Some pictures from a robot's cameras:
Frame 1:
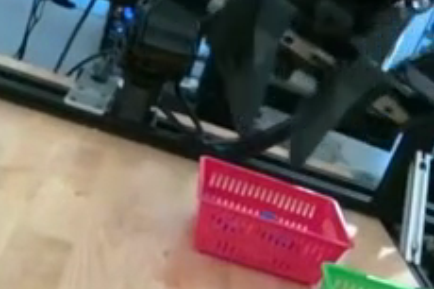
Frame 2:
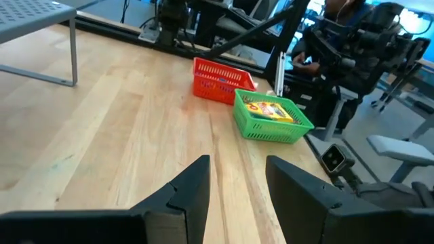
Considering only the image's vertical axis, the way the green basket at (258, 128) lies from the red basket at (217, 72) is down.
